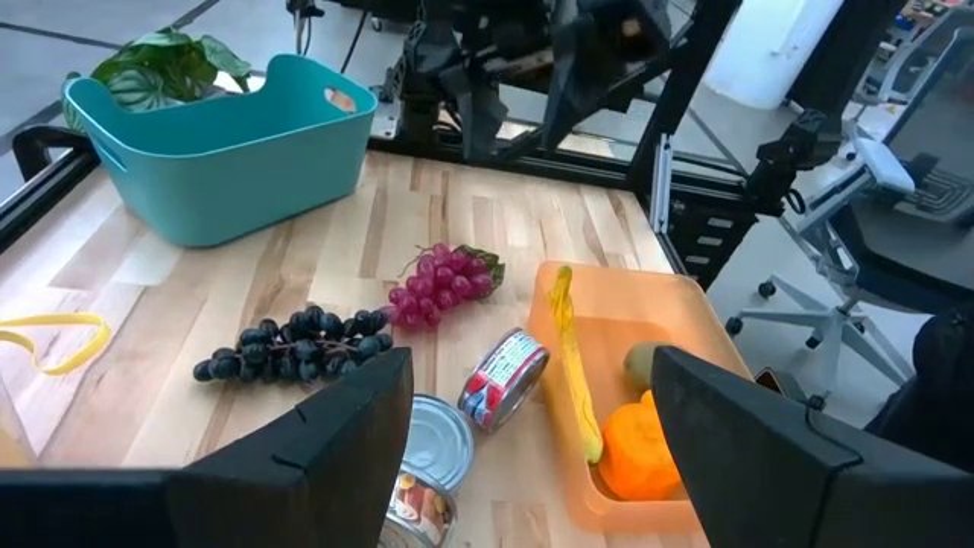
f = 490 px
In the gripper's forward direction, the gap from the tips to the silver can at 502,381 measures 0.231 meters.
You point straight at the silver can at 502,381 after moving 0.002 meters left and 0.147 meters down.
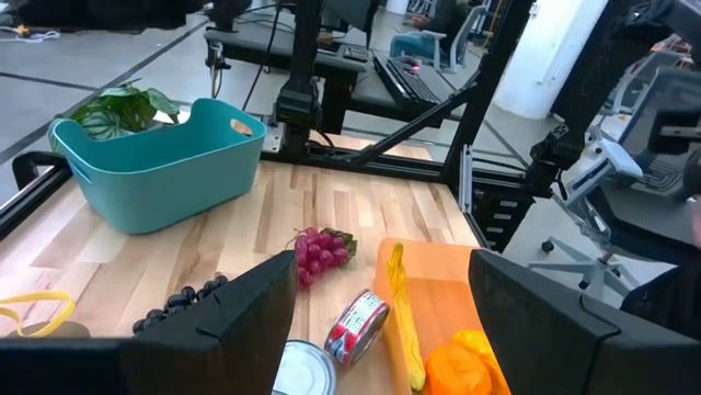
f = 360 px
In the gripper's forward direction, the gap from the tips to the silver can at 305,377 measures 0.180 meters.
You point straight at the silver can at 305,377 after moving 0.060 meters left and 0.237 meters down.
